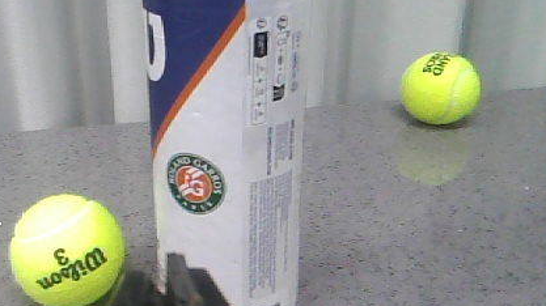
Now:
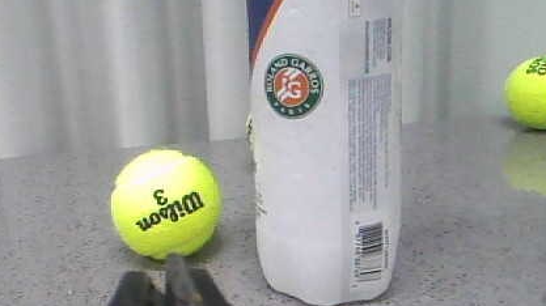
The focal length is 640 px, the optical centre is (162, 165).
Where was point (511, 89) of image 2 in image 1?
[407, 85]
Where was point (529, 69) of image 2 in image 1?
[425, 68]
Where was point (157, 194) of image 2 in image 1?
[58, 253]
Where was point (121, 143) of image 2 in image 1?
[22, 127]
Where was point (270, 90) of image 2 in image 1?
[172, 182]
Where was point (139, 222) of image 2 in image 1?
[40, 281]
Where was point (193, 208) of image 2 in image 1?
[95, 265]
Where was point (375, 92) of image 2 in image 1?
[276, 190]
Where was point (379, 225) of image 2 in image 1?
out of view
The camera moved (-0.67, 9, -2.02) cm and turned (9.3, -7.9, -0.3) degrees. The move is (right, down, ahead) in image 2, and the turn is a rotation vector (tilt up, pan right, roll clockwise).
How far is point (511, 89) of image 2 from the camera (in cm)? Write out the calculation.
Same point in image 1: (407, 85)
Lens distortion: small
Corrected for the turn = (407, 85) rotated by (-9.3, 7.9, 0.3) degrees = (513, 189)
Shift in y = 189 - 89 = 100 px
Pixels from centre = 189 - 165 = 24 px
Depth = (focal length * move down - pixels from centre * move ahead) / shift = (640 * 9 - 24 * (-2.02)) / 100 = (5760 - (-48.48)) / 100 = 5808.48 / 100 = 58.1 cm
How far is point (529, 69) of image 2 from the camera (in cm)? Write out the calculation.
Same point in image 1: (425, 68)
Lens distortion: small
Corrected for the turn = (425, 68) rotated by (-9.3, 7.9, 0.3) degrees = (532, 171)
Shift in y = 171 - 69 = 102 px
Pixels from centre = 171 - 165 = 6 px
Depth = (focal length * move down - pixels from centre * move ahead) / shift = (640 * 9 - 6 * (-2.02)) / 102 = (5760 - (-12.12)) / 102 = 5772.12 / 102 = 56.6 cm
